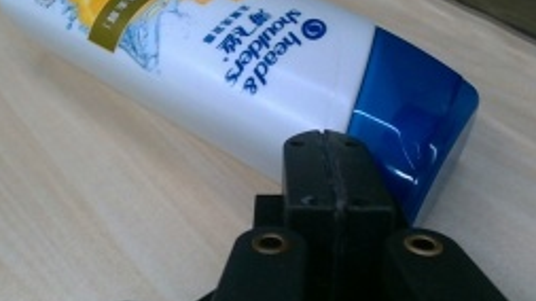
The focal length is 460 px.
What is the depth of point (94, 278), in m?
0.136
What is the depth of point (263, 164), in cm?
12.0
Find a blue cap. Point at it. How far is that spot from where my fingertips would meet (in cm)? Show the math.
Where the fingertips would meet: pixel (311, 160), depth ≈ 11.2 cm
Blue cap: pixel (416, 100), depth ≈ 9.3 cm
Forward = object depth − fingertip depth = 9.3 − 11.2 = -1.9 cm
Right of the fingertips ≈ 2.0 cm
Down from the fingertips ≈ -1.3 cm
Distance = √(forward² + right² + down²) = √((-1.9)² + 2.0² + (-1.3)²) = 3.0 cm
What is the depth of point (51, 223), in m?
0.148
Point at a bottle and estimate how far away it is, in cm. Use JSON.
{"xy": [234, 54], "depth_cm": 12.8}
